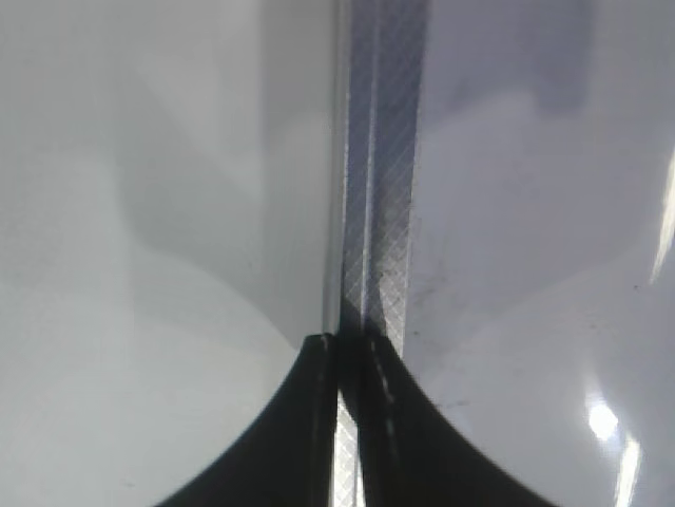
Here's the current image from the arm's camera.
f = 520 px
Q1. i need the depth for the point at <590, 429>
A1. It's 5.7 inches away.

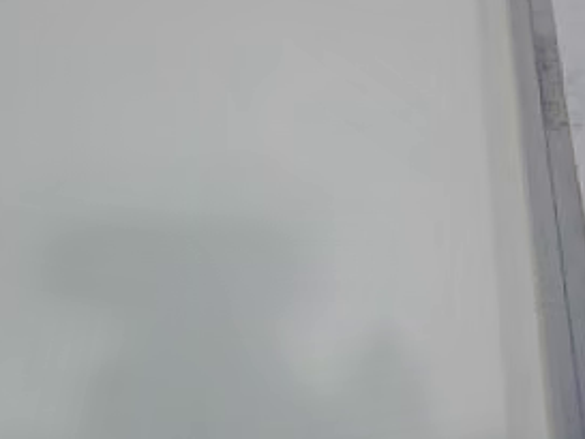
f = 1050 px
Q2. i need the depth for the point at <566, 249>
A2. It's 15.0 inches away.

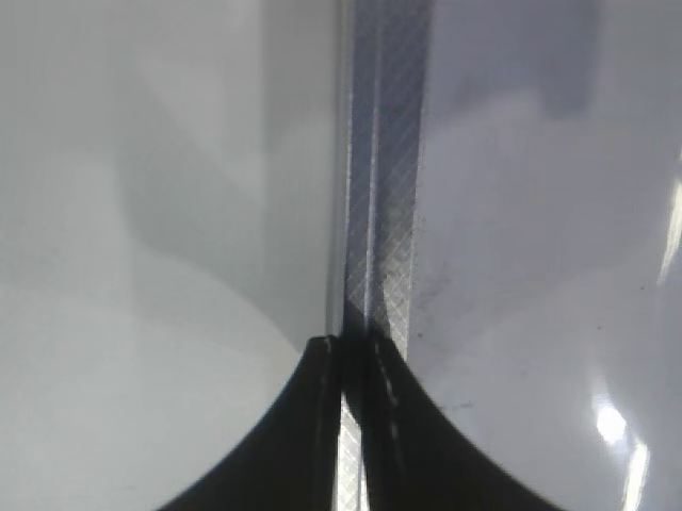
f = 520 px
Q3. i need the depth for the point at <145, 422>
A3. It's 4.9 inches away.

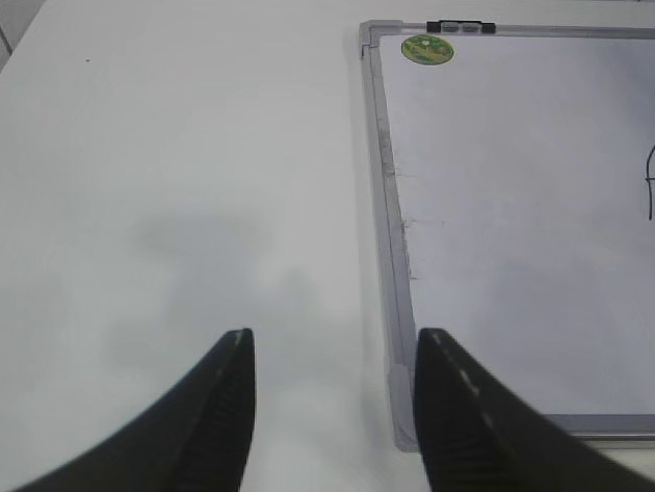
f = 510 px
Q4. i need the depth for the point at <0, 276>
A4. It's 14.2 inches away.

